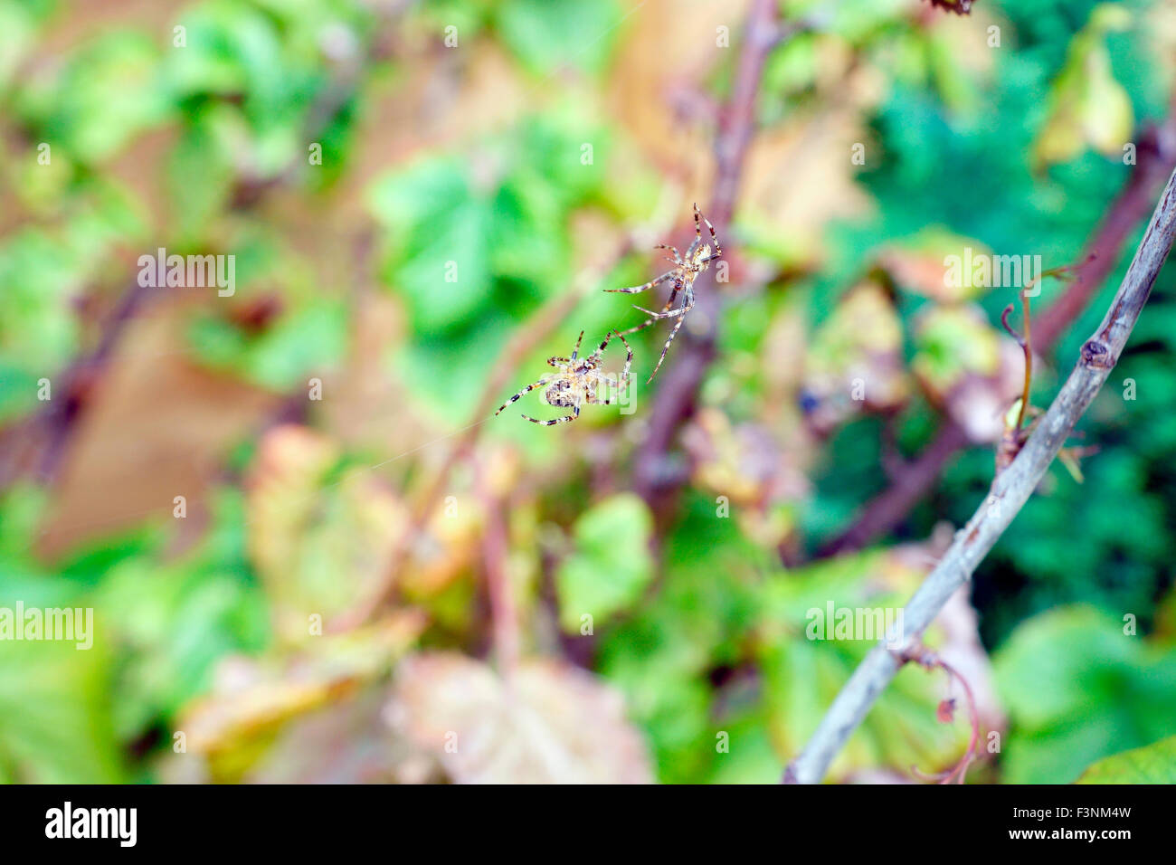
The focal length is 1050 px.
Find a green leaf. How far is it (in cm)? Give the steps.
Pixel: (606, 562)
Edges: (574, 631), (635, 496)
Size in the image = √((635 - 574)² + (631 - 496)²) = 148 px
Physical size ≈ 3.8 cm
Depth = focal length · physical size / size in the image = 1050 · 3.8 / 148 = 27.0 cm
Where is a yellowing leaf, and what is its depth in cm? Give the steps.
Pixel: (518, 724)
Edges: (396, 696), (646, 750)
Size in the image = √((646 - 396)² + (750 - 696)²) = 256 px
Physical size ≈ 6.1 cm
Depth = focal length · physical size / size in the image = 1050 · 6.1 / 256 = 25.0 cm
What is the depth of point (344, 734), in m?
0.29
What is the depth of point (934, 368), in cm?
26.4
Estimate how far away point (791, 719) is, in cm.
26.0
